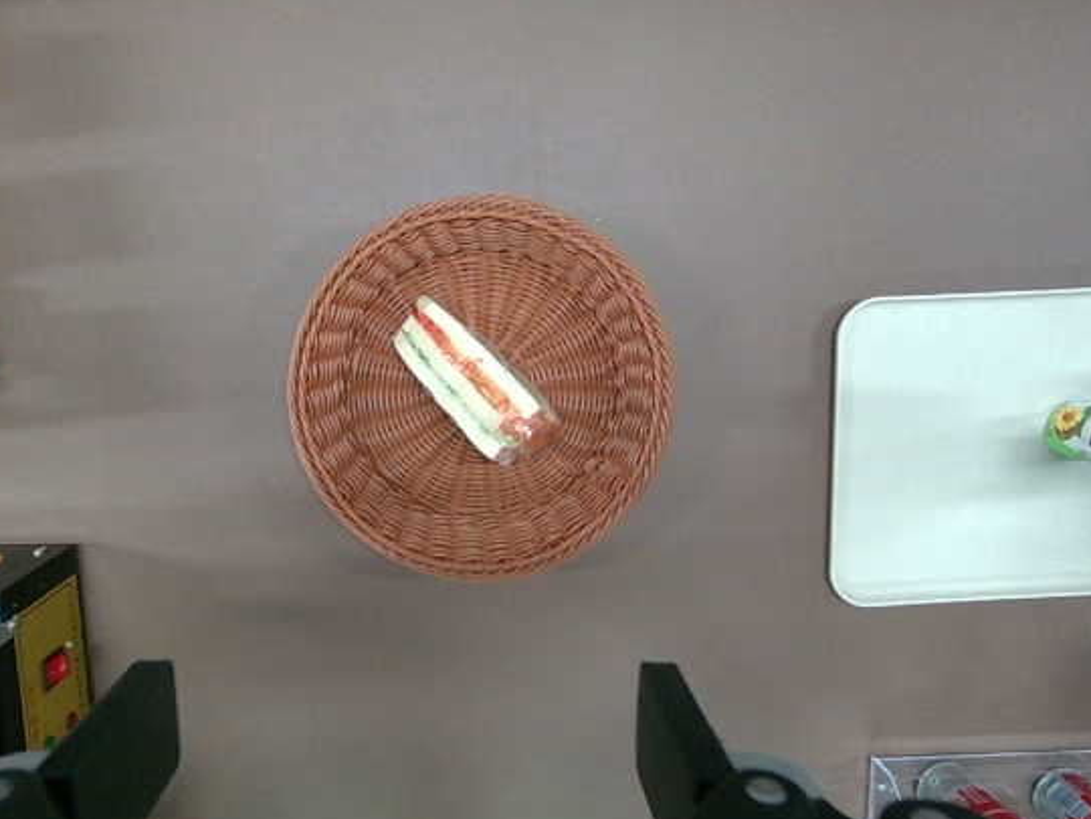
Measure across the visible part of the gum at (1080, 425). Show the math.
True size: about 4.3 cm
Opposite edges: (1076, 459), (1083, 405)
Size in the image = sqrt((1083 - 1076)^2 + (459 - 405)^2) = 54 px
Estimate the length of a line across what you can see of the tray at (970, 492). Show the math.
True size: about 25.7 cm
Opposite edges: (970, 294), (970, 601)
Size in the image = 601 - 294 = 307 px
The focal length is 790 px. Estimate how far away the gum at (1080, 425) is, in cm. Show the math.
Distance = focal length * true size / size in the image = 790 * 4.3 / 54 = 62.9 cm
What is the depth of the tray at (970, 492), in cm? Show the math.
Distance = focal length * true size / size in the image = 790 * 25.7 / 307 = 66.1 cm
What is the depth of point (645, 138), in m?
0.597
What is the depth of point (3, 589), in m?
0.543
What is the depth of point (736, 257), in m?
0.613
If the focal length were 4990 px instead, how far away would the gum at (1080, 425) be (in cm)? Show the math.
Distance = focal length * true size / size in the image = 4990 * 4.3 / 54 = 397.4 cm
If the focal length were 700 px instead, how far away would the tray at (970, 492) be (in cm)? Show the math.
Distance = focal length * true size / size in the image = 700 * 25.7 / 307 = 58.6 cm
